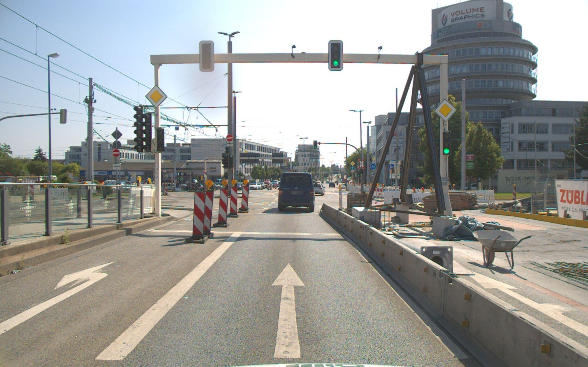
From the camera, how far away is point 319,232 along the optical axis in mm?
14931

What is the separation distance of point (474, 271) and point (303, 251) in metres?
3.76

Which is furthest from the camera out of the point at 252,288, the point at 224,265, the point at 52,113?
the point at 52,113

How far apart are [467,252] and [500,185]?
60892 mm

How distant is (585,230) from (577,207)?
6793mm

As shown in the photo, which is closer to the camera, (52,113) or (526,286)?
(526,286)

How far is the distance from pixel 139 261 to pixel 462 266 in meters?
5.99

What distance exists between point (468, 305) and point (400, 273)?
3.01m

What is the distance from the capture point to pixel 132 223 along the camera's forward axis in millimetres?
14469

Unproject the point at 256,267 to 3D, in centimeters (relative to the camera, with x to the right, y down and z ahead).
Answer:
(-75, 146, 872)

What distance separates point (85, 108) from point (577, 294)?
52.4 metres

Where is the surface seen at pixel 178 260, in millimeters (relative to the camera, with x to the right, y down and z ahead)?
(-2297, 1452, 9462)

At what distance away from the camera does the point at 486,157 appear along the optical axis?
5652cm

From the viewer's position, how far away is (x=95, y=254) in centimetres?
997

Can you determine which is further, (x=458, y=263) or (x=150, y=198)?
(x=150, y=198)

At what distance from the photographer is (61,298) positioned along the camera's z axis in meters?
6.30

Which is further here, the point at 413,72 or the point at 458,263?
the point at 413,72

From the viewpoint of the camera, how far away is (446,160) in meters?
66.5

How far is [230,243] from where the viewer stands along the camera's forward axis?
1193cm

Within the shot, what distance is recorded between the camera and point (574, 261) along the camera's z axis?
1010 centimetres

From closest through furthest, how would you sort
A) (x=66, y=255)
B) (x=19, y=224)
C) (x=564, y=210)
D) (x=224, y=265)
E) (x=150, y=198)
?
1. (x=224, y=265)
2. (x=66, y=255)
3. (x=19, y=224)
4. (x=150, y=198)
5. (x=564, y=210)

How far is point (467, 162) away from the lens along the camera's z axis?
5409 cm

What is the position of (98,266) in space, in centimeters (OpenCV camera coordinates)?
(-353, 144, 869)
